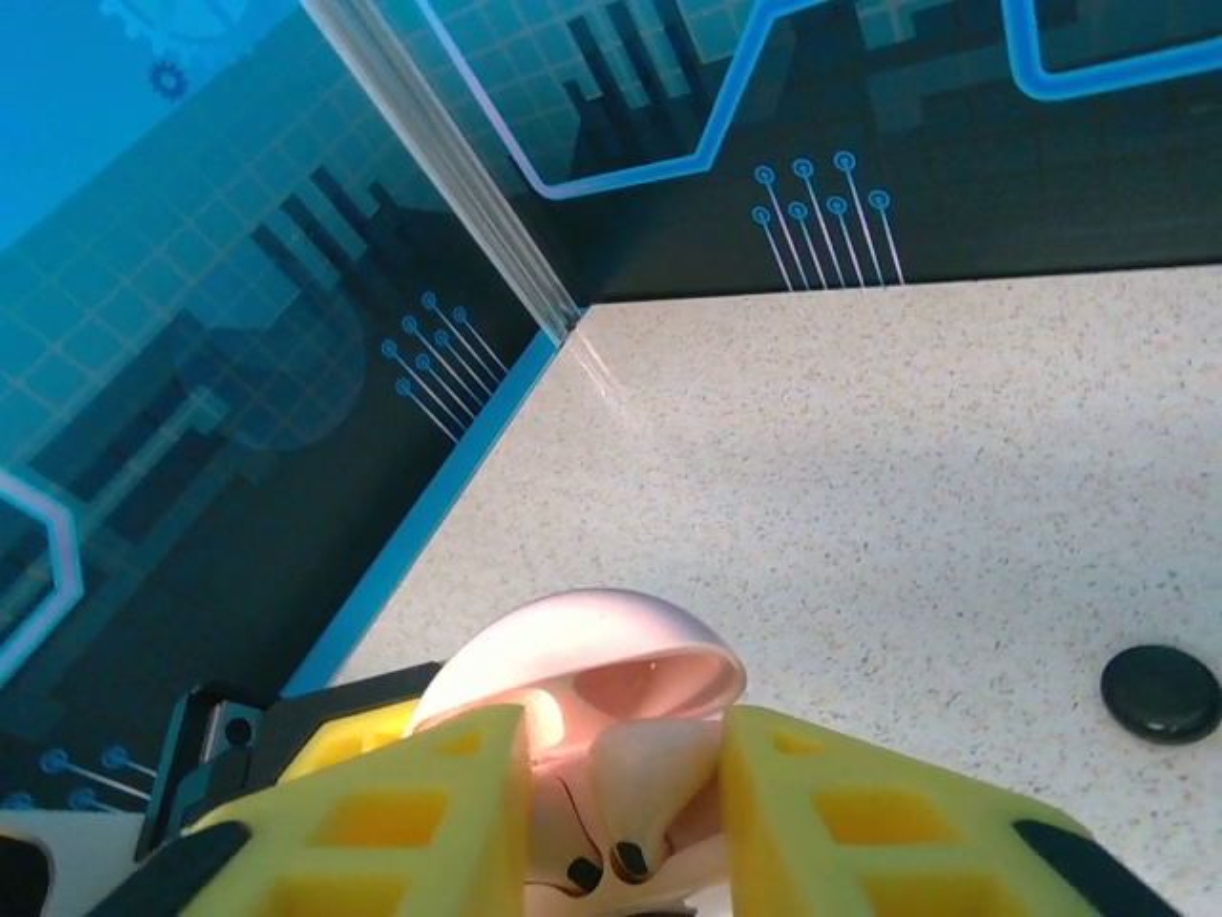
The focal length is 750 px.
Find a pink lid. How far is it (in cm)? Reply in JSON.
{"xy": [592, 660], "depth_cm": 9.4}
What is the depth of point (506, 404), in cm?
87.3
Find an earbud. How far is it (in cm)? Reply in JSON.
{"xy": [652, 765], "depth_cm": 9.0}
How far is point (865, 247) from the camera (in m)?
0.654
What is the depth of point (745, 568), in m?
0.547
